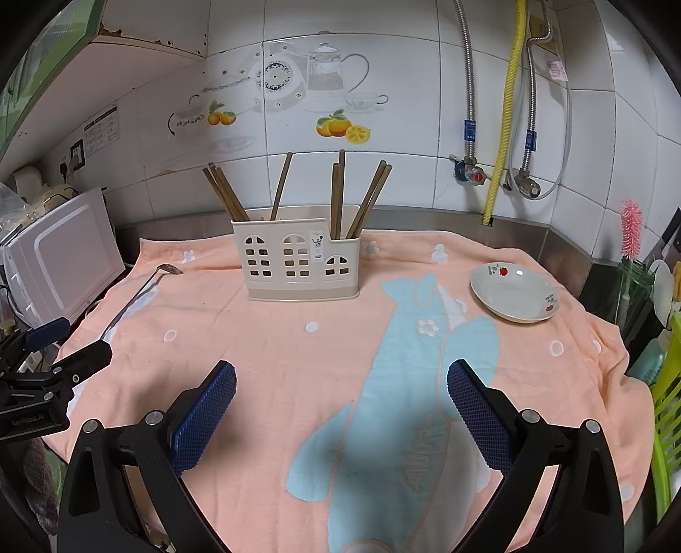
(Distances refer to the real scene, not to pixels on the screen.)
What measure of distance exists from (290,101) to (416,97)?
0.232 metres

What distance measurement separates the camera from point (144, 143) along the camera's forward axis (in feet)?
1.350

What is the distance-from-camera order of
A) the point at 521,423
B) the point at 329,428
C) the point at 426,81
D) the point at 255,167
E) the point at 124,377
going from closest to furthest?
the point at 521,423
the point at 329,428
the point at 124,377
the point at 426,81
the point at 255,167

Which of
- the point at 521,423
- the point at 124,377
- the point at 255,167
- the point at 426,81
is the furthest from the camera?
the point at 255,167

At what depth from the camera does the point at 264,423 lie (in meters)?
0.250

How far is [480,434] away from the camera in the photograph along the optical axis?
69 millimetres

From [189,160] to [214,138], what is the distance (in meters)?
0.079

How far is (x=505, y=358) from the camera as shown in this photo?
1.012ft

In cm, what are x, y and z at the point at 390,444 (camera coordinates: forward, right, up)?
(23.0, 5.2, -15.8)

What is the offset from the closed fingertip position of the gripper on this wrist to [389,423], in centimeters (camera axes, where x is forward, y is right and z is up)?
(12.2, 5.2, -10.7)

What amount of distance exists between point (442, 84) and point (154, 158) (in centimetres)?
62.8

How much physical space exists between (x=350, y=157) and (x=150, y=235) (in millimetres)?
512

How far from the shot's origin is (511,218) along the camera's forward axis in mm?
479

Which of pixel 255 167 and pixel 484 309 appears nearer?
pixel 484 309

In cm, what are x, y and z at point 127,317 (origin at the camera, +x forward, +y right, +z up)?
(36.5, -39.3, -5.1)

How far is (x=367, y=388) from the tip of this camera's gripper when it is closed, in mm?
184

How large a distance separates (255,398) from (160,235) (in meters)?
0.492

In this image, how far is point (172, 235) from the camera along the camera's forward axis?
0.522 metres

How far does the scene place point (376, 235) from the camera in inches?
19.64

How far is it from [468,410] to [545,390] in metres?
0.295

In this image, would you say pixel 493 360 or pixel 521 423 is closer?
pixel 521 423

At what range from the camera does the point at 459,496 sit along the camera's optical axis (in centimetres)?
17.1

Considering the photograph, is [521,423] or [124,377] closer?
[521,423]

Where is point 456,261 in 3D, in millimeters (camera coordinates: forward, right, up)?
(504, 242, 58)

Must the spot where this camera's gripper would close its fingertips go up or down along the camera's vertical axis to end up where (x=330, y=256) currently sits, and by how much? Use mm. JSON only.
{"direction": "up", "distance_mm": 86}

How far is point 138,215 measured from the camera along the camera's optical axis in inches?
20.38

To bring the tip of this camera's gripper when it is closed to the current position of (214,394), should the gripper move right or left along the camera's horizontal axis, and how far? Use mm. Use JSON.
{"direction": "left", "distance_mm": 46}
